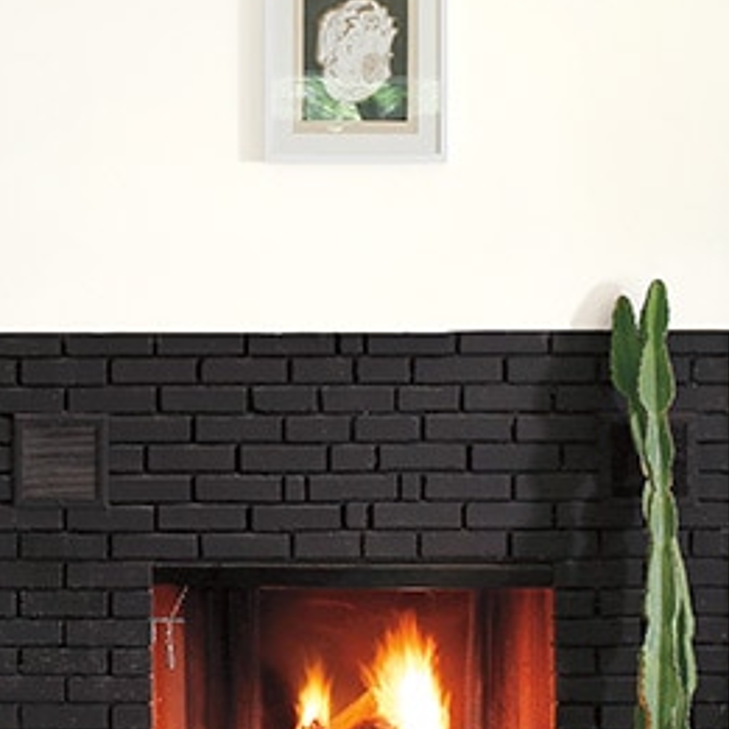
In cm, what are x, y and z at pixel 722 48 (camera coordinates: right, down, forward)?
(87, -76, 561)

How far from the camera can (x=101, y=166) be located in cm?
559

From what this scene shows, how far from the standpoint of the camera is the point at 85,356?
5623 mm

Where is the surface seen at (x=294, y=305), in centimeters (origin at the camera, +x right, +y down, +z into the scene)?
(-17, -14, 563)

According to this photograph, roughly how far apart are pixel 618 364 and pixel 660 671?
2.37 feet

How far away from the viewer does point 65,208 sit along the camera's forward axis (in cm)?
560

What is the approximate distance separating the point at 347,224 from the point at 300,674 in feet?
3.80

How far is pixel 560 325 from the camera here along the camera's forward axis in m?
5.64

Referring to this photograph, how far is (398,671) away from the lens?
5889 mm

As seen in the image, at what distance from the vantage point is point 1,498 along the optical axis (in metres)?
5.66

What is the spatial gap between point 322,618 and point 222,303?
0.85 meters

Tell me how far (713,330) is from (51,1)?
1.79m

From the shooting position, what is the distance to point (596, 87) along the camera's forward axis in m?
5.61

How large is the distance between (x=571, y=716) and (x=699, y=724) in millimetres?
315

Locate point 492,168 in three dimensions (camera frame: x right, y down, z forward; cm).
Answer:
(31, -47, 561)

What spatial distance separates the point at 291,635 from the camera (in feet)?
19.2

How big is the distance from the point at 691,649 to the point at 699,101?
1.32m

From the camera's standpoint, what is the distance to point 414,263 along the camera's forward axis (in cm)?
562
